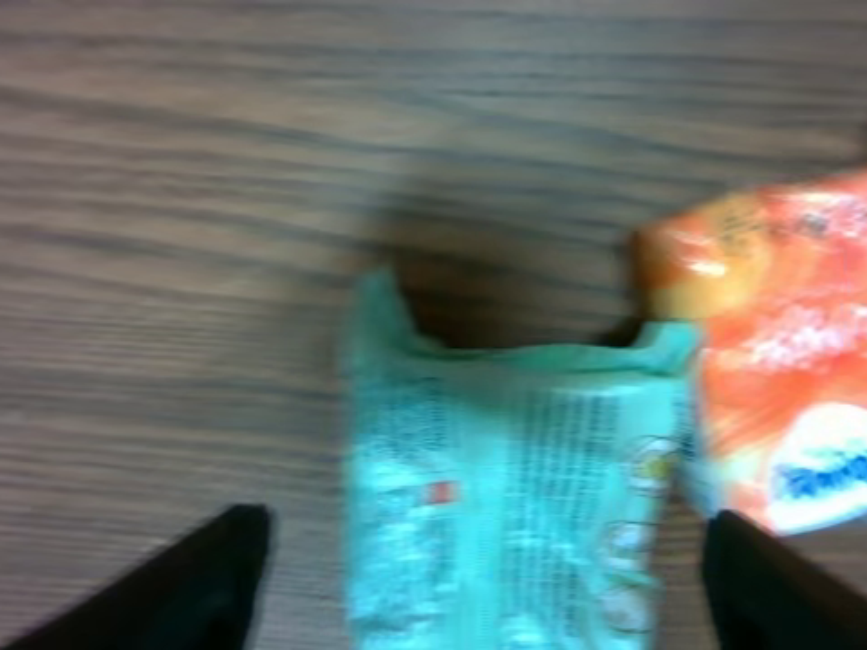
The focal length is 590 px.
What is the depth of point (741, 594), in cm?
8.0
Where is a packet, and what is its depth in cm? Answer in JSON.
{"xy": [788, 264], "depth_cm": 12.2}
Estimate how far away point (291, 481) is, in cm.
14.9
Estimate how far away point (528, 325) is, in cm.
14.5
